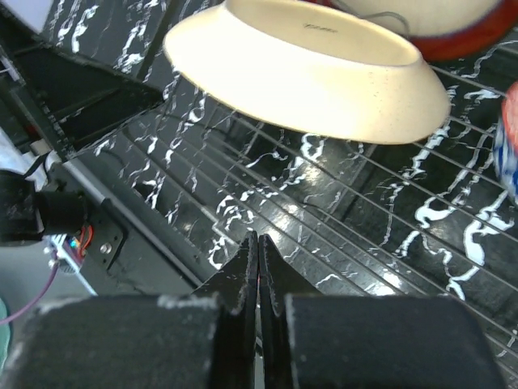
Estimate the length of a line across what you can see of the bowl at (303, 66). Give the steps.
Real span ≈ 18.5 cm
Edges: (167, 34), (449, 102)
Span in the image = √((449 − 167)² + (102 − 34)²) = 290 px
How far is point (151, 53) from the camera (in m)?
0.427
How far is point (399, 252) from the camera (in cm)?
28.5
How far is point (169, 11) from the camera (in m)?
0.415
